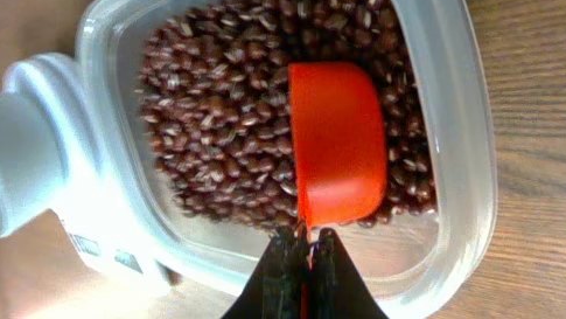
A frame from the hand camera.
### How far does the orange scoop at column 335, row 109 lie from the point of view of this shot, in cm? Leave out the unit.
11.4

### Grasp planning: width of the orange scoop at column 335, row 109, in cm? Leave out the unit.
2.8

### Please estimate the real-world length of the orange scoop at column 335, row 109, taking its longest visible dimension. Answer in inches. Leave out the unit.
1.9

